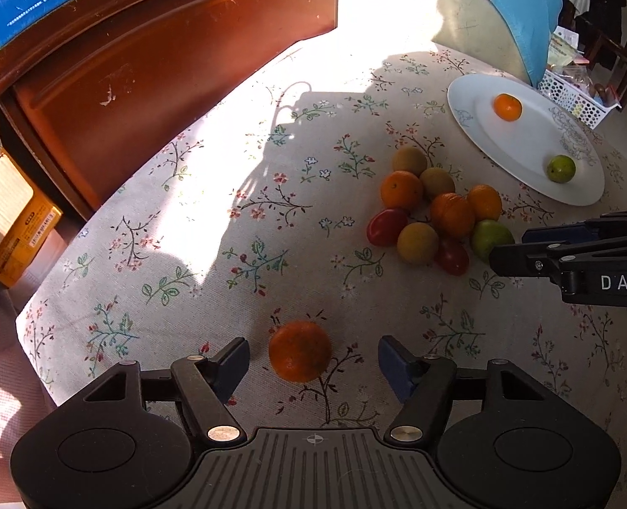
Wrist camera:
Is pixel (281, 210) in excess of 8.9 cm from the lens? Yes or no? yes
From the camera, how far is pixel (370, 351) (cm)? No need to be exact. The camera is 16 cm from pixel (370, 351).
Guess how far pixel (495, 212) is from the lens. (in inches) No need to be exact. It's roughly 7 in from the lens.
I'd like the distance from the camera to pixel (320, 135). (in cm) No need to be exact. 26 cm or so.
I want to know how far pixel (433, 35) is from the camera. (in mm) About 348 mm.
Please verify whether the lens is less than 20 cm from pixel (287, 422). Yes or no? yes
